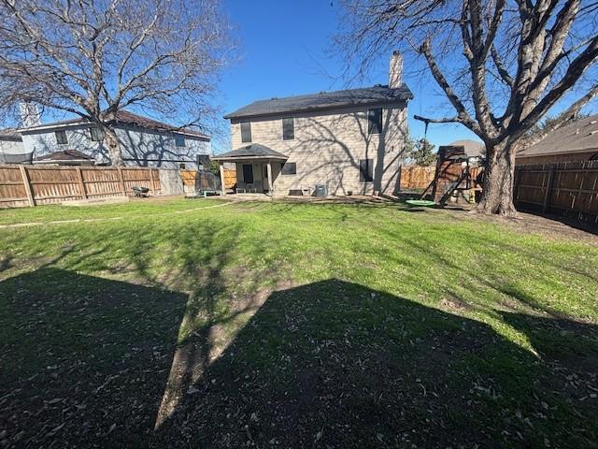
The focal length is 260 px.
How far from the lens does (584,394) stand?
2.12 m

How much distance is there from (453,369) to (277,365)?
1.62 meters

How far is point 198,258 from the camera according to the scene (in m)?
5.39

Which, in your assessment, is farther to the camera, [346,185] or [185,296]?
[346,185]

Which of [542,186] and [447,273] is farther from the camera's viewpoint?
[542,186]

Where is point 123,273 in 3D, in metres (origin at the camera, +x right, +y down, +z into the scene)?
(-3.17, 0.89, 4.74)

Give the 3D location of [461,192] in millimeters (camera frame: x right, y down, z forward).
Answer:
(8342, -1659, 13508)

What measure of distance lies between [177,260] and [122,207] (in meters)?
9.24

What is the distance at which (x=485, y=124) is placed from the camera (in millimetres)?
9375

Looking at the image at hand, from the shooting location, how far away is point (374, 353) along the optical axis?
104 inches

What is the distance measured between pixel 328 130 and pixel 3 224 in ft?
54.3

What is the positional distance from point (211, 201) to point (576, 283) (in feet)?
48.8

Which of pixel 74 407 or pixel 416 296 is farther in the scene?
pixel 416 296

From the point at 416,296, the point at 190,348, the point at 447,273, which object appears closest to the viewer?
the point at 190,348

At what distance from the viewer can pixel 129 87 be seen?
18.0 metres

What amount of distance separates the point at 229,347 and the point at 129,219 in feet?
26.0

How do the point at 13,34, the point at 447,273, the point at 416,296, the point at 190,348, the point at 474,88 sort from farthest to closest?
the point at 13,34 > the point at 474,88 > the point at 447,273 > the point at 416,296 > the point at 190,348

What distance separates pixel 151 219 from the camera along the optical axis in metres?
8.88

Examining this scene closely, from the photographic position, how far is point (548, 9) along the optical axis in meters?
7.16

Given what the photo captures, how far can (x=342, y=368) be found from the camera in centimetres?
246

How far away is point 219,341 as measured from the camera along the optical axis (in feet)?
9.37

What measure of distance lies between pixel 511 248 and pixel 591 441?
4962mm

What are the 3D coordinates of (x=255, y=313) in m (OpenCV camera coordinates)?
(-0.56, 1.15, 3.38)
